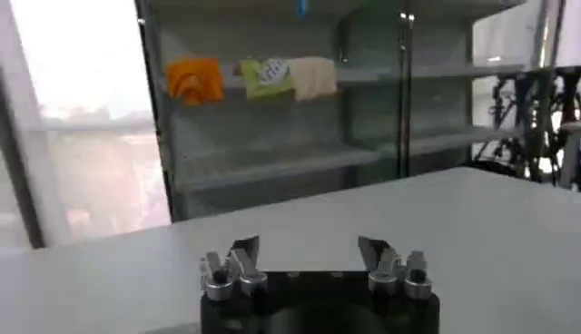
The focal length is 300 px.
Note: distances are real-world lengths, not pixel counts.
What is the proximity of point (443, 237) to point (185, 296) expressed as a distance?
1.292ft

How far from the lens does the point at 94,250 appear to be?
50.5cm

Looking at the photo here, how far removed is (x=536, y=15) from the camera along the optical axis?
6.403ft

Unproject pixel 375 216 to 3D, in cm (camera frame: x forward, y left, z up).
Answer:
(57.4, -16.1, -8.8)

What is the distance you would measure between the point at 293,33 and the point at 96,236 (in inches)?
58.81

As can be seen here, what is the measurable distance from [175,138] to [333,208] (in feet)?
3.409

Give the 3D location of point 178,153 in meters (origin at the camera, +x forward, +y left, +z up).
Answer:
(1.435, 0.543, 0.081)

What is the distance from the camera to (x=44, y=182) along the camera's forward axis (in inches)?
57.84

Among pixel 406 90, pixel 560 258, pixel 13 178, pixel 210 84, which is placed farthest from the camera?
pixel 13 178

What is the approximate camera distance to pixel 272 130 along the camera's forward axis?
1.576m

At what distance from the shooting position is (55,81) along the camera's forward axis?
4.601 feet

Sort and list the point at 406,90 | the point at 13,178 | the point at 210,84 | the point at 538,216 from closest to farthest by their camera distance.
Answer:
the point at 538,216 → the point at 210,84 → the point at 406,90 → the point at 13,178

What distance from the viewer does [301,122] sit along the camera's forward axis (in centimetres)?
162.1

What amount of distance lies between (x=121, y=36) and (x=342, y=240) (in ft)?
4.968

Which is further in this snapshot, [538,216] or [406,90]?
[406,90]

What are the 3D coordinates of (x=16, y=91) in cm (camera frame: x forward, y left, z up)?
(136.6, 126.1, 36.5)

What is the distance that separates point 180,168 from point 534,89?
2183 mm

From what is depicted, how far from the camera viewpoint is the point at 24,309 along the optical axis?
1.211 feet

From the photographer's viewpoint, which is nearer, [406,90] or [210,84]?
[210,84]

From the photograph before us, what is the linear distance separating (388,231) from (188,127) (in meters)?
1.169

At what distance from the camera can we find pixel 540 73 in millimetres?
1862

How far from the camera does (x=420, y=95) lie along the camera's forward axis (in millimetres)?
1847

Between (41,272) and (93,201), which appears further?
(93,201)
